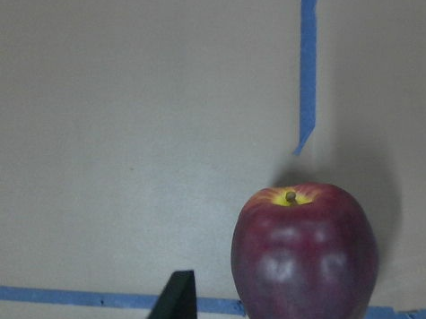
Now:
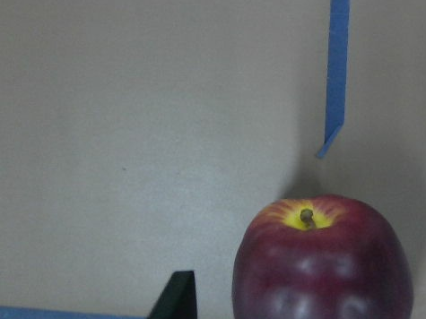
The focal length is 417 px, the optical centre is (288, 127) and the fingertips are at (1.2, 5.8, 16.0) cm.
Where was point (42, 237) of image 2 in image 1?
[62, 228]
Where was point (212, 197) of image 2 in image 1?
[206, 191]
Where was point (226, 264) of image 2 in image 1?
[220, 247]
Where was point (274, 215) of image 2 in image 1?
[264, 198]
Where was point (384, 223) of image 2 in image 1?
[354, 201]
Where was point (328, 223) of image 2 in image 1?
[309, 201]
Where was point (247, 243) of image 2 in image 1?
[244, 219]
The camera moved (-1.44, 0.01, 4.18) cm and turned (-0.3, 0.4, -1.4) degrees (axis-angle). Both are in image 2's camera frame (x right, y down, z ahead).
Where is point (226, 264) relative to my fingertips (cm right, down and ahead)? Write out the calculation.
Same point in image 1: (220, 247)
Lens distortion: small
Without the rotation = (220, 247) rotated by (0.3, -0.4, 1.4) degrees = (214, 243)
Shift in y = 243 - 264 = -21 px
Pixels from centre = 243 - 127 = 116 px
Depth = (focal length * move down - pixels from centre * move ahead) / shift = (417 * 0.01 - 116 * 4.18) / (-21) = (4.17 - 484.88) / (-21) = -480.71 / (-21) = 22.9 cm
Right of the camera = (x - centre x) * depth / focal length = (226 - 288) * 22.9 / 417 = -3.4 cm
Down from the camera = (y - centre y) * depth / focal length = (264 - 127) * 22.9 / 417 = 7.5 cm
Offset = (right, down, depth) - fingertips = (-3.4, 7.5, 22.9) - (1.2, 5.8, 16.0) = (-4.6, 1.7, 6.9) cm
Between the fingers? no
